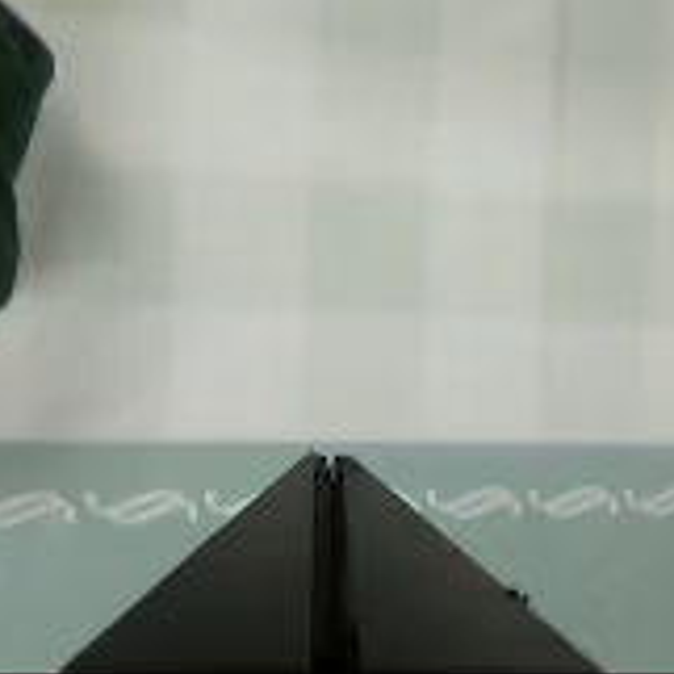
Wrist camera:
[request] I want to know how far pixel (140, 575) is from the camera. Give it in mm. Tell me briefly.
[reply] 289 millimetres, roughly.
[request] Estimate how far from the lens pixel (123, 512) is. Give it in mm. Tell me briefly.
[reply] That's 288 millimetres.
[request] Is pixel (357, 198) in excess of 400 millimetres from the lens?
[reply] nope
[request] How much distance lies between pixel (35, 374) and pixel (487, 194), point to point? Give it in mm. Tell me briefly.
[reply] Looks like 144 millimetres.
